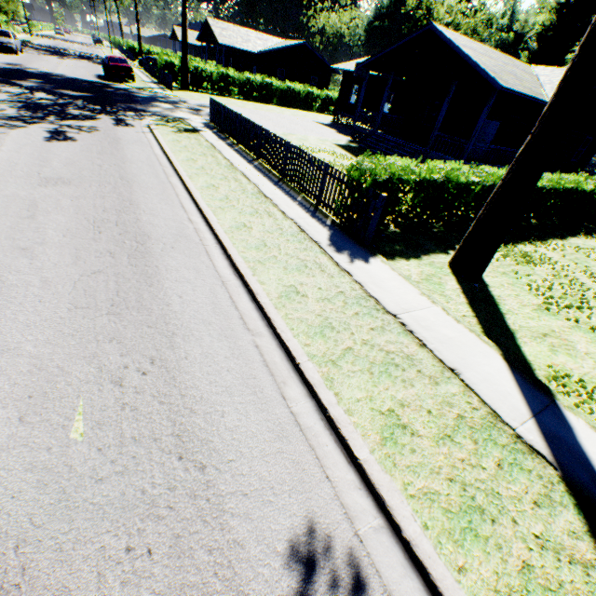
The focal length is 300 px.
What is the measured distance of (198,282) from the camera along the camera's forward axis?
511 centimetres

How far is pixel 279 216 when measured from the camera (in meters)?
7.84

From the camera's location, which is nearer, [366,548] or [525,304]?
[366,548]

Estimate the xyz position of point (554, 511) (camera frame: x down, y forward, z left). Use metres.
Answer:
(2.15, 3.00, -2.59)

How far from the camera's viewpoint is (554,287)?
7754mm

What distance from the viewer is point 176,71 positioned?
2922 centimetres

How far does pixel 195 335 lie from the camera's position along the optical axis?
4133 millimetres

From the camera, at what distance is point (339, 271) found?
6.10 meters

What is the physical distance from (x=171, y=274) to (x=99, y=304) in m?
1.22

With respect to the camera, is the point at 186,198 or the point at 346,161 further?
the point at 346,161

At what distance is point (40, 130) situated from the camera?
10211mm

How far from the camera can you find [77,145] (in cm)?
970

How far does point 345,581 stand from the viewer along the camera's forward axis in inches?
93.4

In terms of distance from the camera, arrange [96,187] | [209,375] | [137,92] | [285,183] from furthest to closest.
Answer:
1. [137,92]
2. [285,183]
3. [96,187]
4. [209,375]

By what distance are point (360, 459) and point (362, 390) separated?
88cm

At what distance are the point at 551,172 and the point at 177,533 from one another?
28550 millimetres

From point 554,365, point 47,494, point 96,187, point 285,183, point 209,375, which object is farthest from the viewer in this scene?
point 285,183

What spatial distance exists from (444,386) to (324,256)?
3508 millimetres

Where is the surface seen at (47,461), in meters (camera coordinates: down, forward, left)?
(1.44, 2.63, 2.21)

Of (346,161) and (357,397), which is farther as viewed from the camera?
(346,161)

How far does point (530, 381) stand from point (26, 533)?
6028mm

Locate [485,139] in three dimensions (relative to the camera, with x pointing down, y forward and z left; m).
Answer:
(-10.45, 19.61, -12.35)

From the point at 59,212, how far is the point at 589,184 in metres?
19.6
